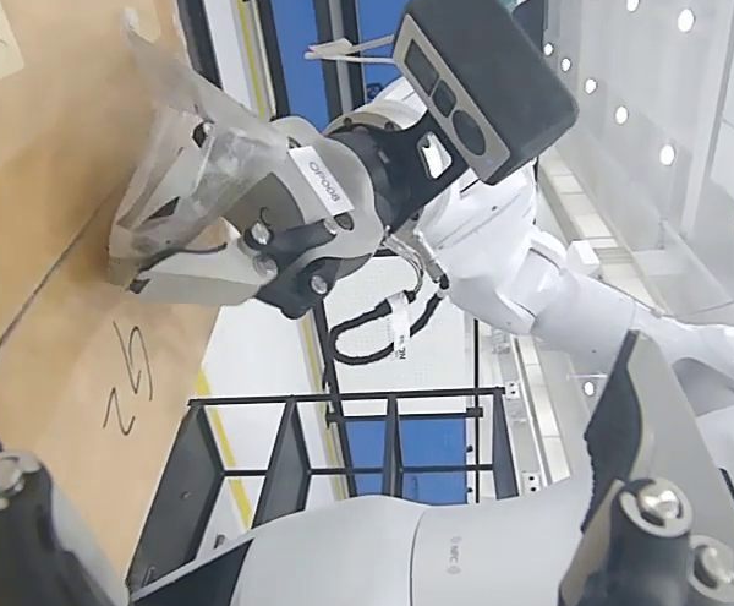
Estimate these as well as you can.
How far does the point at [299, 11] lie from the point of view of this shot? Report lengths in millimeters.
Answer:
2924 mm
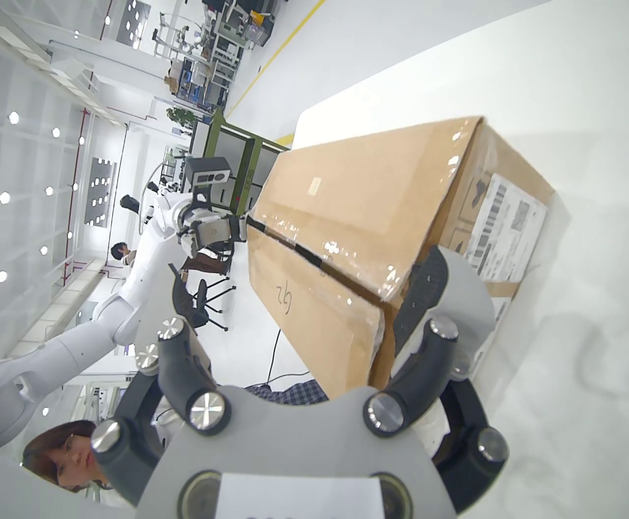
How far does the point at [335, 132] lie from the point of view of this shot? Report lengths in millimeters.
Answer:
549 mm
